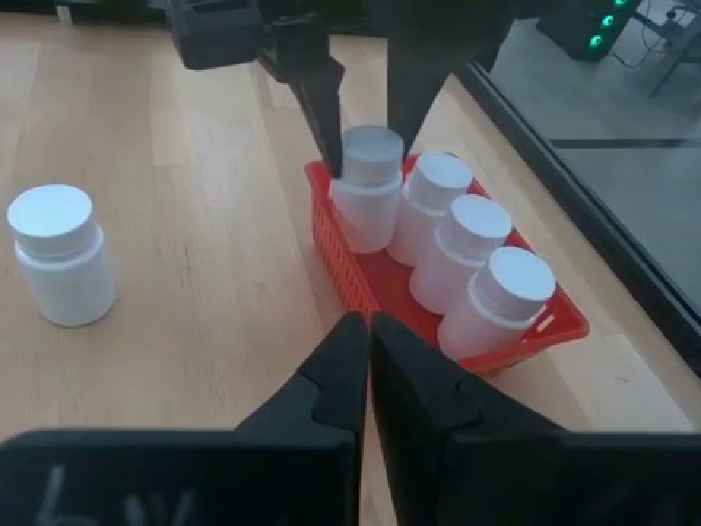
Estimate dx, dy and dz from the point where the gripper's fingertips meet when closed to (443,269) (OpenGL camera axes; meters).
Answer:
(0.051, 0.015, -0.174)

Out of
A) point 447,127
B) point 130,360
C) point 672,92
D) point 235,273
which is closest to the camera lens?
point 130,360

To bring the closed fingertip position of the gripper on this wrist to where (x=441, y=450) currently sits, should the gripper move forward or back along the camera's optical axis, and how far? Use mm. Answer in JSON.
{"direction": "back", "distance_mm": 48}

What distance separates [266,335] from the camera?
27.1 centimetres

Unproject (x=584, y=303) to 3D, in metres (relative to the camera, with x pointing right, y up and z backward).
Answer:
(0.167, -0.029, -0.348)

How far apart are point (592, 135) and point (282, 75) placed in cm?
265.7

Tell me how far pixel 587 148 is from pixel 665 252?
0.70 meters

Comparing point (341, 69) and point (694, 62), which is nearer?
point (341, 69)

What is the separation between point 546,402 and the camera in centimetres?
28.4

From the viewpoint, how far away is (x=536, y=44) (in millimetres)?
3234

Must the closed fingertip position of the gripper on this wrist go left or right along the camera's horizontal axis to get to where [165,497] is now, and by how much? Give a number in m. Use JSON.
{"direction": "left", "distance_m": 0.017}

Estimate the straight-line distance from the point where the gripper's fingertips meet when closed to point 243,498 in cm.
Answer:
7.6

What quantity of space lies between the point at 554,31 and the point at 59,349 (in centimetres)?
382.5

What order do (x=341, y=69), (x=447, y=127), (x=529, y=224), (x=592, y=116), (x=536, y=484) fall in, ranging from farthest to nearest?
(x=592, y=116) → (x=447, y=127) → (x=529, y=224) → (x=341, y=69) → (x=536, y=484)

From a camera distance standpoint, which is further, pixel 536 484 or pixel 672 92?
pixel 672 92

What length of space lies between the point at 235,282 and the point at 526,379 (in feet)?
0.62

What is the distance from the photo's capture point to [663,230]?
2.02 metres

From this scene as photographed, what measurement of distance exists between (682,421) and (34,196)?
0.38 m

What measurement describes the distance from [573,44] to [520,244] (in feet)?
11.54

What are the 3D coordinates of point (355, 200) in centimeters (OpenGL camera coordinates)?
(0.2, 3.6, -27.3)

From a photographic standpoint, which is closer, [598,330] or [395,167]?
[395,167]

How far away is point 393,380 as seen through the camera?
8.3 centimetres

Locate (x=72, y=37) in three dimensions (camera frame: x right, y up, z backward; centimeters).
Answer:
(-27.8, 22.5, -44.9)

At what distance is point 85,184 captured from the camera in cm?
31.9

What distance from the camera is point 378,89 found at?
501mm

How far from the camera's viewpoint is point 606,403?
29.3 cm

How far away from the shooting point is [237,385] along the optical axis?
24.8 cm
